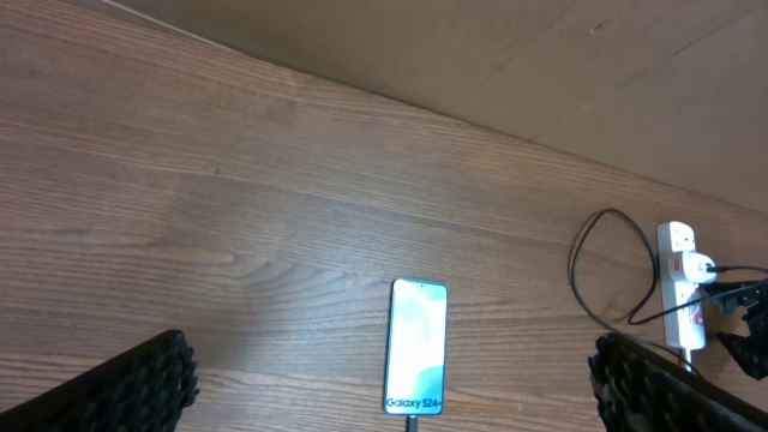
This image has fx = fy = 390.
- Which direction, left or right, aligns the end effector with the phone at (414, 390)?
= right
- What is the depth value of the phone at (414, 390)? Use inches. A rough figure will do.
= 18
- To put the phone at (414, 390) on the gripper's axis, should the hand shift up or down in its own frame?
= down
